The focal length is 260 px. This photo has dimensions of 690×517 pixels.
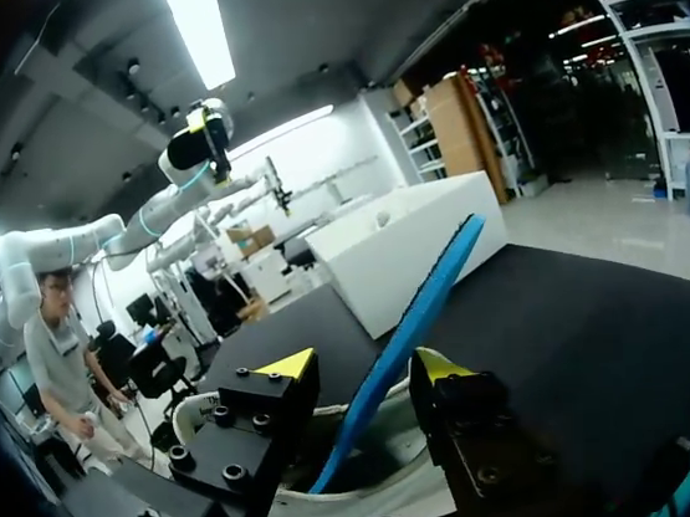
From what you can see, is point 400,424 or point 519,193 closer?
point 400,424

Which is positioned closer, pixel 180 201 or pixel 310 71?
pixel 180 201

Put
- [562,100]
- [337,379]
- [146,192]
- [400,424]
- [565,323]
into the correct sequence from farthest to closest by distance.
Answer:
[146,192] > [562,100] > [337,379] > [565,323] > [400,424]

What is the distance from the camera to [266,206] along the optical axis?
4.418m

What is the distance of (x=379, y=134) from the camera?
4.802 m

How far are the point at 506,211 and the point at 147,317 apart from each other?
6074mm

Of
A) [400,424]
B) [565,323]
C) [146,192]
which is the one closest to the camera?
[400,424]

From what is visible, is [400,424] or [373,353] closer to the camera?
[400,424]

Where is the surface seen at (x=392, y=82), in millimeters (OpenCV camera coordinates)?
(886, -3579, 4430)

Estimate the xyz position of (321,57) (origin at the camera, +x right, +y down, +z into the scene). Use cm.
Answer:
(-50.4, -357.0, 369.5)

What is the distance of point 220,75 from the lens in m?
1.750

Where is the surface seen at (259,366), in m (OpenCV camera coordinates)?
(-0.174, 0.213, 0.476)

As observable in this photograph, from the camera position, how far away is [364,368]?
1.081 ft

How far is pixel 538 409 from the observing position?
0.482 feet

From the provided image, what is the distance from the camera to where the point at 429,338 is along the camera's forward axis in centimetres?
31.9

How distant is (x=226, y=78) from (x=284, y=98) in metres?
2.837

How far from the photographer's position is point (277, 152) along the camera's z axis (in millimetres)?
4593

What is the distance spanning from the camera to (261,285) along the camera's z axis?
3.791 metres

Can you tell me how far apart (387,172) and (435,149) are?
1064mm

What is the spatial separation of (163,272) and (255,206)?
281.4cm

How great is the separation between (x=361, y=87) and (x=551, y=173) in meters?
3.902

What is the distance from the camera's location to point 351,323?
46.3 centimetres

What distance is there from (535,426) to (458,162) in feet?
11.740
